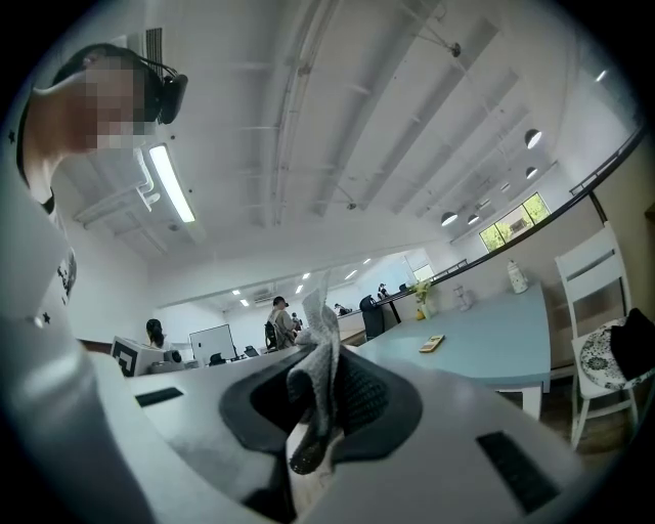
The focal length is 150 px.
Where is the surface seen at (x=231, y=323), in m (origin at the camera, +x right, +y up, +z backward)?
(-3.520, -2.107, -5.000)

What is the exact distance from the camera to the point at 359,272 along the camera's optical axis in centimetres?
559.3

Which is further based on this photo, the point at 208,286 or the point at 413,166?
the point at 413,166

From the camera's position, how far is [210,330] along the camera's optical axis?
3.154 m

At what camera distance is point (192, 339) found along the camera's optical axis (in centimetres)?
292.4

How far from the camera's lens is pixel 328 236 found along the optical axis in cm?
365.3

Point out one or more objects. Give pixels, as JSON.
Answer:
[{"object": "grey-white cloth", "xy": [319, 373]}]

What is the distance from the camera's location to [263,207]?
284.1 cm

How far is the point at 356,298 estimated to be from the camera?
5403mm

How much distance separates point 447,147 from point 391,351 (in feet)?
16.417

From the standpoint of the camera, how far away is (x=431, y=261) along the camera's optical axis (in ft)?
15.573

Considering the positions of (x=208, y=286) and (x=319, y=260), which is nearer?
(x=208, y=286)

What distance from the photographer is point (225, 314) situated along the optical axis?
5039mm

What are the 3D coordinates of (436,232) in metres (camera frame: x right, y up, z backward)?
(4.343, 1.354, -5.356)

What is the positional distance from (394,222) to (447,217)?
1.657 metres

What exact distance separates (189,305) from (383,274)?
693.5cm

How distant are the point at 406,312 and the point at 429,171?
4.367 meters

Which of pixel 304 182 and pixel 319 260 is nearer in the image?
pixel 304 182
